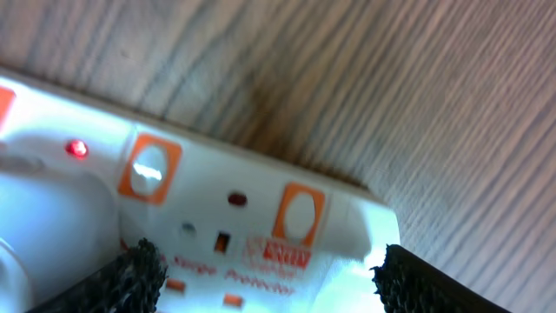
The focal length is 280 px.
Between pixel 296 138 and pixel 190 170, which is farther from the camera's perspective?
pixel 296 138

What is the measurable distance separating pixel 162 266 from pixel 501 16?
16.7 centimetres

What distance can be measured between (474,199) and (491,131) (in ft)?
0.108

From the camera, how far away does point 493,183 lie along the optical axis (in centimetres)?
13.3

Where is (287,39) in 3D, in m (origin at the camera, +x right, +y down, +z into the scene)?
(0.005, -0.046, 0.112)

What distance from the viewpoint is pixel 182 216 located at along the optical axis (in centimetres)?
9.7

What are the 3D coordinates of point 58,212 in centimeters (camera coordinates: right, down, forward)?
(-5.1, 1.3, 6.6)

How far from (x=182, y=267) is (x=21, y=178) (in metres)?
0.057

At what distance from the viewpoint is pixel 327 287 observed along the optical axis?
107mm

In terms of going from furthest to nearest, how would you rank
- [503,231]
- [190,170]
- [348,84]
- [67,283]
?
[503,231]
[348,84]
[190,170]
[67,283]

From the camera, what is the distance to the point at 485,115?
0.412 feet

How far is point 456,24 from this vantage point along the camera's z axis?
0.116 meters

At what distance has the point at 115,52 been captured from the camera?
108 millimetres

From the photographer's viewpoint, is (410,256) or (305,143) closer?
(410,256)

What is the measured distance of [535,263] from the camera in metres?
0.146

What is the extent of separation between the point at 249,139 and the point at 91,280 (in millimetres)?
72

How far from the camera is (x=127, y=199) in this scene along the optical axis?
9.4 centimetres

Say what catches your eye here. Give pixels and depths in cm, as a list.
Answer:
- socket [260,216]: 10.0 cm
